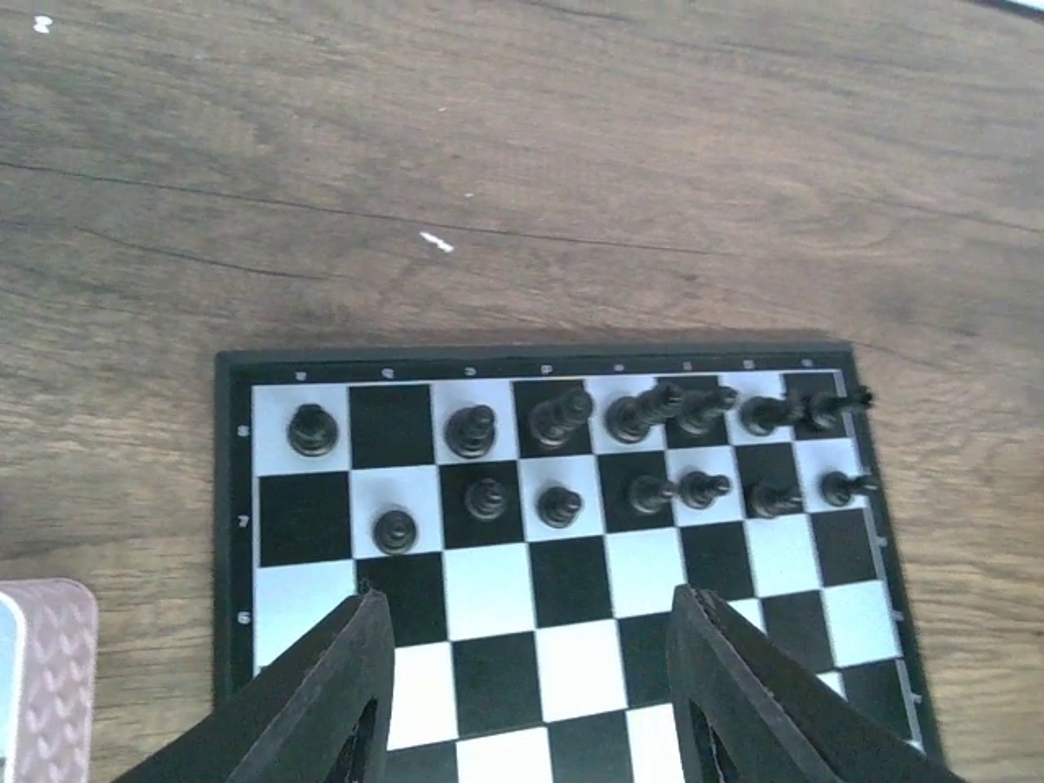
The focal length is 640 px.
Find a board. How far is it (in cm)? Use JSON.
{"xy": [530, 623], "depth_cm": 23.4}
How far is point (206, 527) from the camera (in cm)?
23.0
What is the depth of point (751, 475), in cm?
27.3
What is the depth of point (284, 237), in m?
0.264
